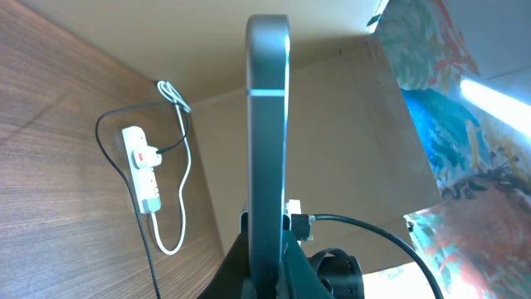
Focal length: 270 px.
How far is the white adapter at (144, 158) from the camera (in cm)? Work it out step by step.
Real size: about 20.1 cm
Edges: (138, 127), (155, 211)
Size in pixels = sqrt((155 - 138)^2 + (211 - 127)^2) = 86 px
Depth = focal length * real size / size in pixels = 270 * 20.1 / 86 = 63.1 cm
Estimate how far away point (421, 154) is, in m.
0.89
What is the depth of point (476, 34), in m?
2.25
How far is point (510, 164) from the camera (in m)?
2.09
